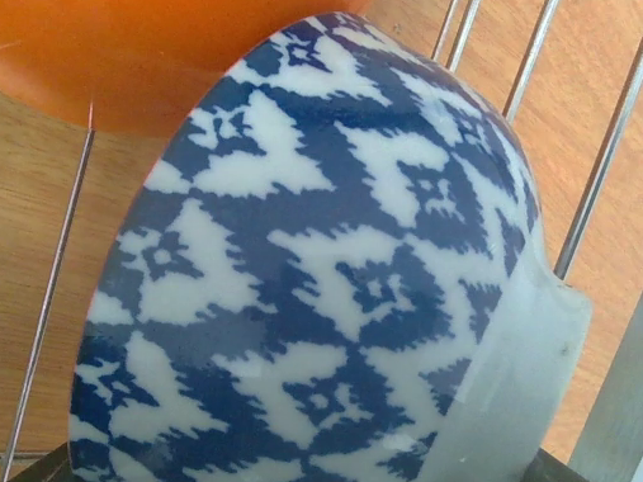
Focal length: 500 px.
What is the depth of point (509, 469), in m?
0.075
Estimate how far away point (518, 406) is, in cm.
7.2
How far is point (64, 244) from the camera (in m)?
0.143
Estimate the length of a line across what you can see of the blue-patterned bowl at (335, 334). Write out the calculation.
Actual size ≈ 6.7 cm
Edge pixels: (126, 222), (552, 416)
Size in the image = √((552 − 126)² + (416 − 222)²) = 468 px
